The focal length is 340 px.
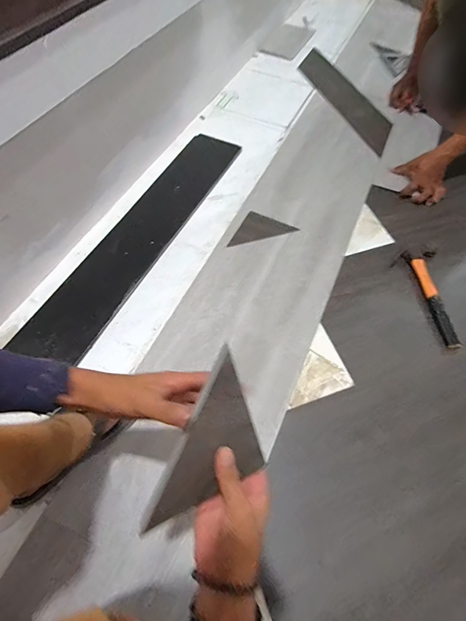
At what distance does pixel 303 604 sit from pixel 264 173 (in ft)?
3.332

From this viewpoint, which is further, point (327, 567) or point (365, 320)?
point (365, 320)

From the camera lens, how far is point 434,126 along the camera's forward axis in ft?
3.987

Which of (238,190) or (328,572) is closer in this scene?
(328,572)

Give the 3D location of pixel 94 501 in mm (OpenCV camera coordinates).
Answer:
(-233, 322, 572)

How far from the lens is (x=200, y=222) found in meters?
0.924

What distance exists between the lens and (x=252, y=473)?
38.2 cm

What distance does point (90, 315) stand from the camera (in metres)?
0.753

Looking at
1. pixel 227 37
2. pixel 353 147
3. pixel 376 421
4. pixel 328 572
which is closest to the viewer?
pixel 328 572

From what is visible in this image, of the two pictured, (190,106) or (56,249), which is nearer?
(56,249)

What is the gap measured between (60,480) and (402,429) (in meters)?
0.634

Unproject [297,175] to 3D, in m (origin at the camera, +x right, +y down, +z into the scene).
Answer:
(0.199, -0.416, 1.046)

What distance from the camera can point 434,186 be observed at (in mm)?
974

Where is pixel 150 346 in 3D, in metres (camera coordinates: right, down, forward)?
(-0.175, 0.077, 0.720)

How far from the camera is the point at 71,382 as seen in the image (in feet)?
1.158

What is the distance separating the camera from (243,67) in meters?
1.426

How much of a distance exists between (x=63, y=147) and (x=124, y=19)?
308 millimetres

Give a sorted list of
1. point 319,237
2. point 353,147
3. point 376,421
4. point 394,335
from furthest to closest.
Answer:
point 353,147, point 319,237, point 394,335, point 376,421

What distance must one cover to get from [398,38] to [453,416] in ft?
5.876

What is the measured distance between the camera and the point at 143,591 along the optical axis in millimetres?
510

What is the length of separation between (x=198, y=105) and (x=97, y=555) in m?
1.299

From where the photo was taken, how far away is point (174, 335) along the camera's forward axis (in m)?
0.737

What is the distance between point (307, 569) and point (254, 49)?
181.4 centimetres
